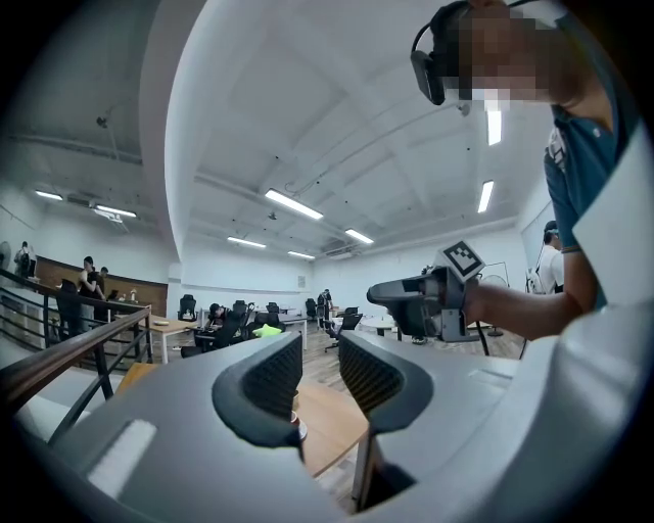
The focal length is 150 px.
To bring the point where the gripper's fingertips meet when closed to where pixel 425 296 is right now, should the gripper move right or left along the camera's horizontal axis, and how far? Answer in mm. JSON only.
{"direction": "right", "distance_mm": 139}

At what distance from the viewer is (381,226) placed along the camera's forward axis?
17.198ft

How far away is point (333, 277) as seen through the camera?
6.707 metres

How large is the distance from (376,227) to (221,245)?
19.635 feet

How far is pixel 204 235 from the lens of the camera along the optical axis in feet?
15.290

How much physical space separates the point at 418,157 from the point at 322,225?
3334mm

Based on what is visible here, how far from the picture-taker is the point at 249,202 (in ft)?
12.484

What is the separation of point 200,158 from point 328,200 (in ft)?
10.442

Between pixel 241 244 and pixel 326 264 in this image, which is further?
pixel 326 264

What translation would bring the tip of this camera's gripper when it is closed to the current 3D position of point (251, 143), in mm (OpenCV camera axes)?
(-1299, -2062, 2099)

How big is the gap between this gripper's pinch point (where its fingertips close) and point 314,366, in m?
3.169

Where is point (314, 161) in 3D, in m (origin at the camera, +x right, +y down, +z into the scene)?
(-0.213, -1.901, 2.789)

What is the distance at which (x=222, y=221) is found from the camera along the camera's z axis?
436.9cm

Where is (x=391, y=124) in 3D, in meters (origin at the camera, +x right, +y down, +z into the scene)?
(1.133, -2.250, 1.999)

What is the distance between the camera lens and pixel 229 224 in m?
4.547

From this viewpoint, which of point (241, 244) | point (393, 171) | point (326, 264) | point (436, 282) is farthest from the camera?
point (326, 264)

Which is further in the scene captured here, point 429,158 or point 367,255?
point 367,255

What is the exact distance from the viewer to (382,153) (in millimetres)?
2634

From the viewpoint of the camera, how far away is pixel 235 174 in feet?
9.236

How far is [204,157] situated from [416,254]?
20.825 ft

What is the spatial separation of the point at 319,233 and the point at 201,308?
5142mm

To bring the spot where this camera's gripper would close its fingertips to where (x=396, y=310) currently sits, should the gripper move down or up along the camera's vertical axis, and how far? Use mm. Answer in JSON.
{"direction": "down", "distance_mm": 36}

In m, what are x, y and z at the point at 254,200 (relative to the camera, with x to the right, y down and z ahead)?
(-1.727, -1.388, 3.490)

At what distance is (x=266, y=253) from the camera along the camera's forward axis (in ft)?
21.895

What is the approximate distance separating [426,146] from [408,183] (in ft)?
3.765

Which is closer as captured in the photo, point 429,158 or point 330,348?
point 429,158

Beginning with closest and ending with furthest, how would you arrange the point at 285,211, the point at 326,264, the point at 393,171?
the point at 393,171 → the point at 285,211 → the point at 326,264
